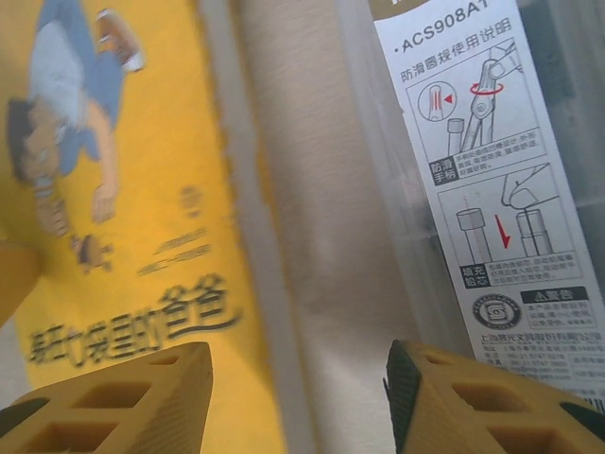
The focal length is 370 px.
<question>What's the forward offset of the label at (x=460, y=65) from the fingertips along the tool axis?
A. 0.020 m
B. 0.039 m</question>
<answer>A</answer>
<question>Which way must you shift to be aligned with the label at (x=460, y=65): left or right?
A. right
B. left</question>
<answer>A</answer>
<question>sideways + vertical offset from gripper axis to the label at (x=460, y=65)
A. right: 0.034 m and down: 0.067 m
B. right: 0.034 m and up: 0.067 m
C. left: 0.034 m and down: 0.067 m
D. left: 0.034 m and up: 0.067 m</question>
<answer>B</answer>
